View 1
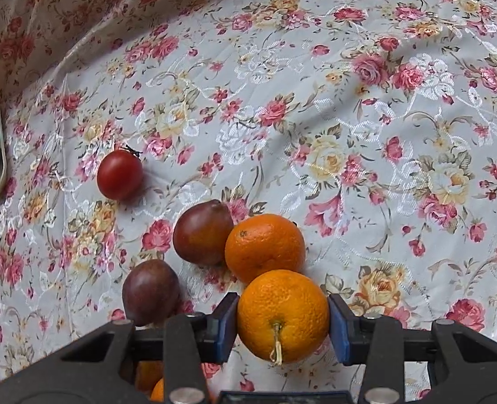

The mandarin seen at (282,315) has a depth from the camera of 11.2 cm.
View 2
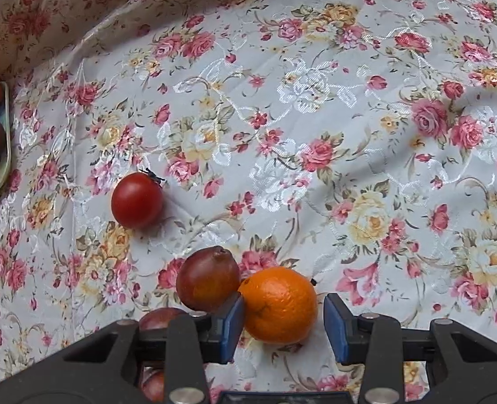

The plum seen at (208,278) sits 15.7 cm from the camera.
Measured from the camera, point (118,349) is 7.2 cm away.
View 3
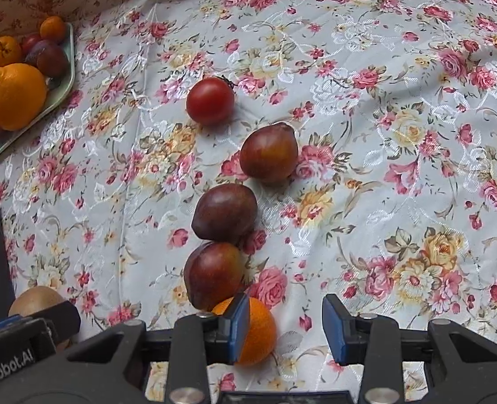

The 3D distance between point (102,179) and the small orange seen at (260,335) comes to 17.0 cm.
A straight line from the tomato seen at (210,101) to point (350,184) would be 10.9 cm long.
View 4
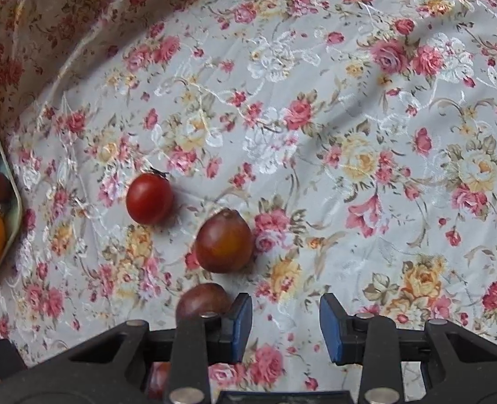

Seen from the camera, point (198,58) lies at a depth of 24.9 cm.
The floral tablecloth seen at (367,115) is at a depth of 20.5 cm.
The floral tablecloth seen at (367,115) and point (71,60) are 26.6 cm apart.
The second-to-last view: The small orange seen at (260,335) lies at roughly 16.3 cm from the camera.
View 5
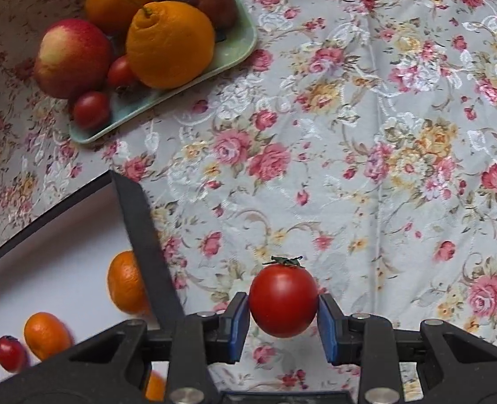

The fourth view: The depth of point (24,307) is 26.0 cm.
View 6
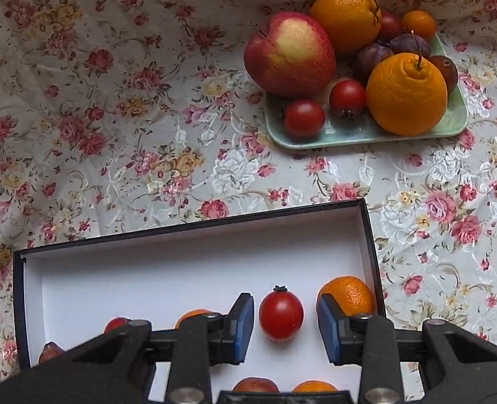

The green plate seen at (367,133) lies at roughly 26.5 cm from the camera.
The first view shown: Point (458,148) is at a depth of 18.9 cm.
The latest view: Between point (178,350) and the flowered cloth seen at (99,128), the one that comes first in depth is point (178,350).
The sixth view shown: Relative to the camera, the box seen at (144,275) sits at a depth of 26.5 cm.
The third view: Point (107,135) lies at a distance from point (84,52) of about 13.3 cm.
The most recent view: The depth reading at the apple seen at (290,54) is 22.9 cm.
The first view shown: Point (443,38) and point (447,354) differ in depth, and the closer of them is point (447,354).
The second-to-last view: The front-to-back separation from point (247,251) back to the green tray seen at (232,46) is 3.9 cm.
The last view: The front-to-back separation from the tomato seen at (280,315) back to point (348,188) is 4.9 cm.
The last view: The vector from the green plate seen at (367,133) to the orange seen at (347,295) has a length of 14.1 cm.
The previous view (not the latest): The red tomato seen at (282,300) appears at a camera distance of 12.7 cm.
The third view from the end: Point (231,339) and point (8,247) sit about 29.3 cm from each other.
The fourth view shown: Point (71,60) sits 26.2 cm from the camera.
